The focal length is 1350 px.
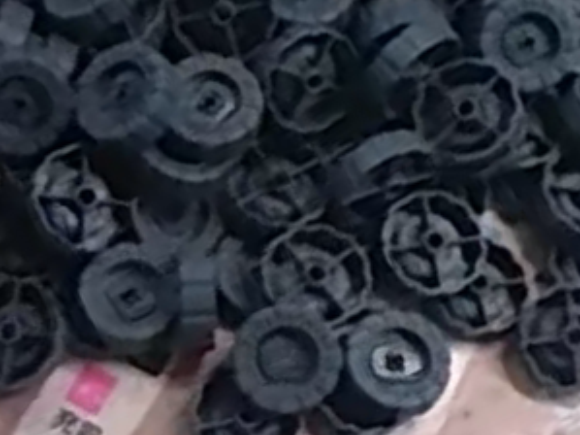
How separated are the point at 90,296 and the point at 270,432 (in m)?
0.081

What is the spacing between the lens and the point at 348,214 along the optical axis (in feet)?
1.676

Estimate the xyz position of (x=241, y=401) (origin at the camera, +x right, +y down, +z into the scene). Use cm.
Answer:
(-1.8, 6.6, 48.4)

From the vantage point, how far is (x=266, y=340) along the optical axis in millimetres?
479

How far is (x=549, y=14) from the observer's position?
526 millimetres

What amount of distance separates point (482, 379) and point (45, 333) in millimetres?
166

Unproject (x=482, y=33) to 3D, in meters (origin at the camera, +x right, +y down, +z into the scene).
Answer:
(0.075, -0.072, 0.532)

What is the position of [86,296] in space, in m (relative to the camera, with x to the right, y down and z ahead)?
(-0.074, 0.028, 0.483)

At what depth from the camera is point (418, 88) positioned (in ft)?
1.690

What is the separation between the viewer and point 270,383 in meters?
0.475

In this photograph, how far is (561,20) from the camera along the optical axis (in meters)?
0.527

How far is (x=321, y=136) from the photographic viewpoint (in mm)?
522

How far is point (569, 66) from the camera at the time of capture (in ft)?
1.749

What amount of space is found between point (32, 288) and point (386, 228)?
0.135 metres

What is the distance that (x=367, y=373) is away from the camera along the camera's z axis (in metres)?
0.485

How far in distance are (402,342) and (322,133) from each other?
0.088 metres
